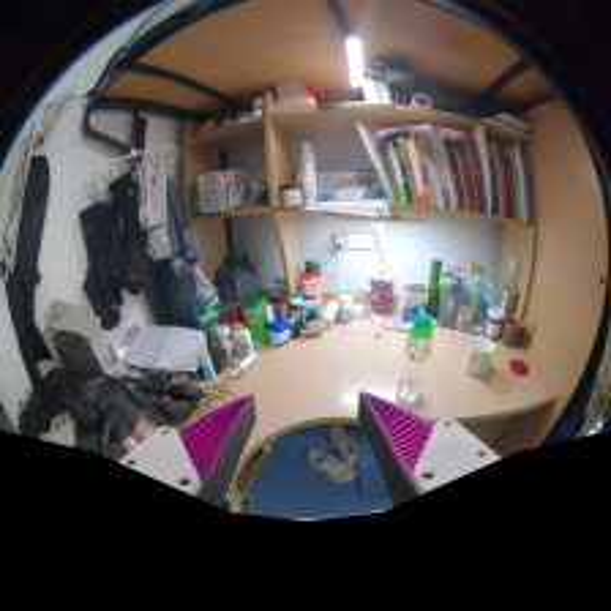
### Let me know how far beyond the wooden worktop @ (328, 369) the tall dark green bottle @ (432, 290) sits along the viewing direction.
A. 88 cm
B. 193 cm
C. 40 cm
D. 18 cm
D. 18 cm

### Please determine how far apart the wooden worktop @ (328, 369) and the green cap @ (421, 334) are.
A. 32 cm
B. 17 cm
C. 108 cm
D. 59 cm
A. 32 cm

### Is pixel (323, 178) at less than 47 cm from the camera?
A. Yes
B. No
B. No

### Say the depth of the green cap @ (421, 334).
A. 180 cm
B. 92 cm
C. 47 cm
D. 353 cm
C. 47 cm

### Estimate the distance between the camera and pixel (115, 295).
A. 55 cm
B. 38 cm
A. 55 cm

### Q: distance between pixel (260, 265) and the tall dark green bottle @ (432, 290)?
A. 85 cm
B. 21 cm
C. 42 cm
D. 10 cm
A. 85 cm

### Which has the lower depth value, pixel (456, 353) or pixel (260, 265)?
A. pixel (456, 353)
B. pixel (260, 265)
A. pixel (456, 353)

### Looking at this photo, what's the depth of pixel (478, 293)?
A. 80 cm
B. 48 cm
A. 80 cm

